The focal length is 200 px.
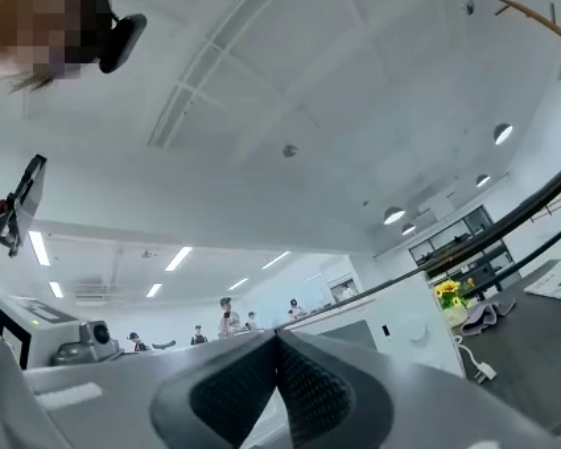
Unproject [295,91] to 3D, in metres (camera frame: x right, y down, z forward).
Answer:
(0.197, -1.829, 2.490)

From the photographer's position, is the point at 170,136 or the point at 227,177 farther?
the point at 227,177

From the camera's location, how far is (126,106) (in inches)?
67.11

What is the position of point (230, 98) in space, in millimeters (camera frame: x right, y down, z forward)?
(-636, -1614, 2301)

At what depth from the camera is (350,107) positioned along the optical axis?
2.90 m

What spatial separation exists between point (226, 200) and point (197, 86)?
4.856 feet

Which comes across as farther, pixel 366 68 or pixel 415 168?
pixel 415 168

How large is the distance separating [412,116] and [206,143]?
382.5 centimetres

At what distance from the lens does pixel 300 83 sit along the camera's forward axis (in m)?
2.41

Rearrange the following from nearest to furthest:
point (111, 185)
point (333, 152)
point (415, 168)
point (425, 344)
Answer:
point (425, 344), point (111, 185), point (333, 152), point (415, 168)

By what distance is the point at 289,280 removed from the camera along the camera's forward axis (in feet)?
20.11

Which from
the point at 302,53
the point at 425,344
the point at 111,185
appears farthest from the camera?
the point at 302,53

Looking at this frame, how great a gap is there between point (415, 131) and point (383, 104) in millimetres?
1263

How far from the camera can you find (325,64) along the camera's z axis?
225.1 cm

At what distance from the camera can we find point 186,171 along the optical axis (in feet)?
8.18

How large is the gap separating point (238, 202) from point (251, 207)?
241 millimetres

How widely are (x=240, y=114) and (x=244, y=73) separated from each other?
1.817 ft

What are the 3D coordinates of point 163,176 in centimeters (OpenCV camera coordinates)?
(-141.5, -59.4, 220.1)

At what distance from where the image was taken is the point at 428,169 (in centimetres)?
476.6

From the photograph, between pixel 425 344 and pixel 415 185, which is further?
pixel 415 185

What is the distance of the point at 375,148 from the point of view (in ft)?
12.36

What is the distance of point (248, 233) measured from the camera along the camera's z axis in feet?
9.28

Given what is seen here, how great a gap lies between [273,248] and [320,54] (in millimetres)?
2858
